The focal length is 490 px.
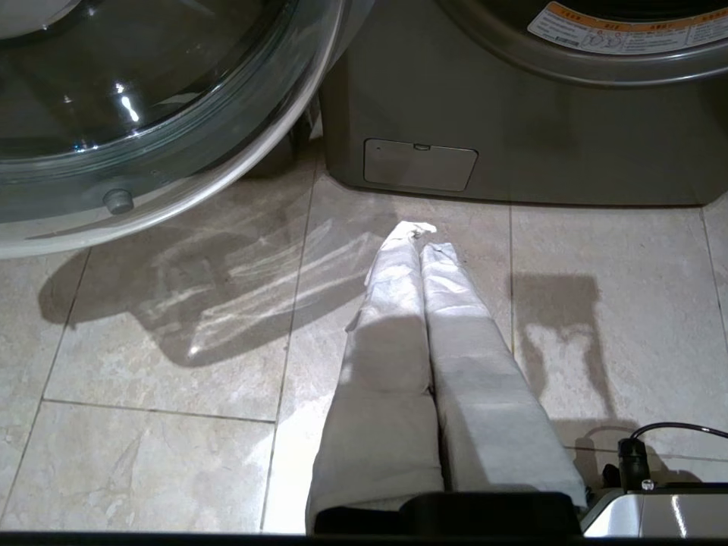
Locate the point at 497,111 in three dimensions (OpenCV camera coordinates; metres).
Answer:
(0.170, -0.205, 0.623)

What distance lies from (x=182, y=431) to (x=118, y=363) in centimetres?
14.3

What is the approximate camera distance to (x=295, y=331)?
745 millimetres

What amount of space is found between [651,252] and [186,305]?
29.88 inches

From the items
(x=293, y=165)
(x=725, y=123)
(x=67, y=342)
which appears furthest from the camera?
(x=293, y=165)

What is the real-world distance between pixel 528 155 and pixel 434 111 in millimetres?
165

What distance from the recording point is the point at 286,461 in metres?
0.671

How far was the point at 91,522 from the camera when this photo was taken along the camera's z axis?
0.642m

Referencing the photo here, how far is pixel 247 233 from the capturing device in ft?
2.648

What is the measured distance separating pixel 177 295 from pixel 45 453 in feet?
0.906

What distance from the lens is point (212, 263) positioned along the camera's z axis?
0.785m

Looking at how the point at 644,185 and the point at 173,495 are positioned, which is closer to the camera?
the point at 173,495

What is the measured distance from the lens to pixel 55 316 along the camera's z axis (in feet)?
2.450

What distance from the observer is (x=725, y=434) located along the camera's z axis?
689 mm

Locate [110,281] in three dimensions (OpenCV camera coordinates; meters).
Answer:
(-0.394, 0.014, 0.770)

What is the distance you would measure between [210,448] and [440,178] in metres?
0.520

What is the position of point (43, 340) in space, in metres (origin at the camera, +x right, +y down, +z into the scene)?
(-0.475, 0.101, 0.732)

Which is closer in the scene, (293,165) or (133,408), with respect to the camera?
(133,408)

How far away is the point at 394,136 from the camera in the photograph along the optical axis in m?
0.688

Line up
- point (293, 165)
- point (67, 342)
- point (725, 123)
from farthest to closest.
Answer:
1. point (293, 165)
2. point (67, 342)
3. point (725, 123)

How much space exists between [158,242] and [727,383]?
90.9 centimetres

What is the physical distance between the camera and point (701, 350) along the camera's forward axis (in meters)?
0.739

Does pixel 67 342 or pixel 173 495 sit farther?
pixel 67 342
